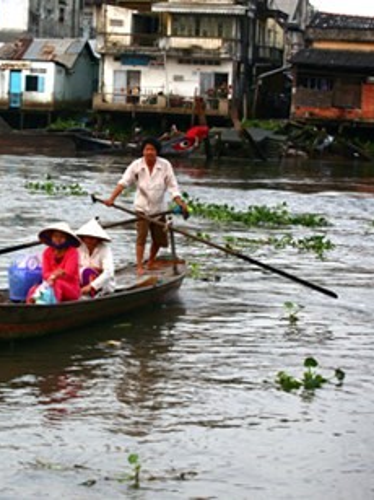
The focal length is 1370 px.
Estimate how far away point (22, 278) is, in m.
11.766
